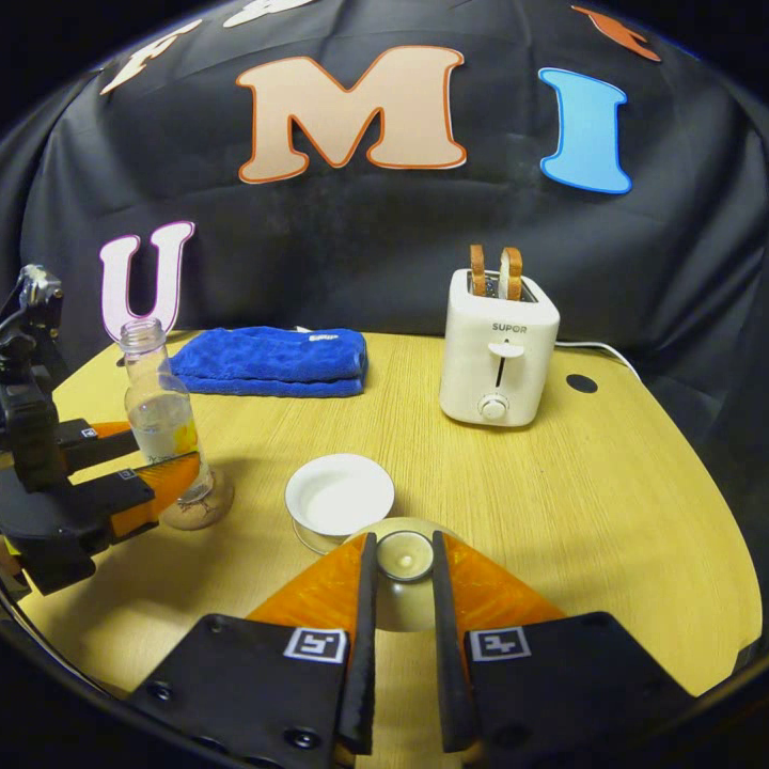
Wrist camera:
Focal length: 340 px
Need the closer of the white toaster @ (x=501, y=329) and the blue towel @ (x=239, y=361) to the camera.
the white toaster

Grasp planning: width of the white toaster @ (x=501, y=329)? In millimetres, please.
about 119 millimetres

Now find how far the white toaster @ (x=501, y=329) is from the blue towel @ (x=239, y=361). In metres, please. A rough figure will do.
about 0.40 metres

